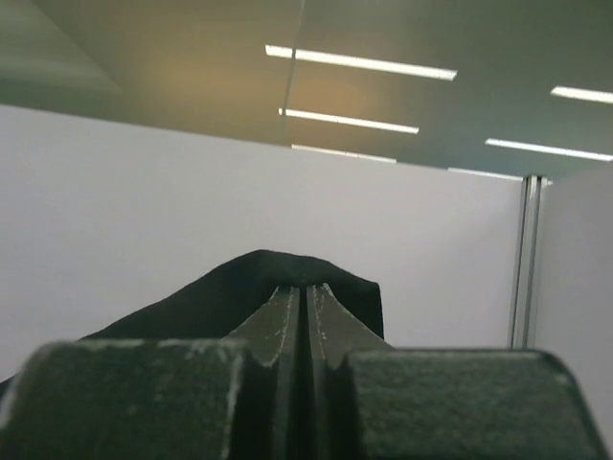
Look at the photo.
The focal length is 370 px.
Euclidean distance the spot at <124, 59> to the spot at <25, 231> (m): 2.50
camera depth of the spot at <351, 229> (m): 0.69
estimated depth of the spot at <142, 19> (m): 2.27
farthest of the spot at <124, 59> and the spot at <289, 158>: spot at <124, 59>
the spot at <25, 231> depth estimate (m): 0.69
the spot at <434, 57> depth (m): 2.31
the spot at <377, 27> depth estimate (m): 2.12
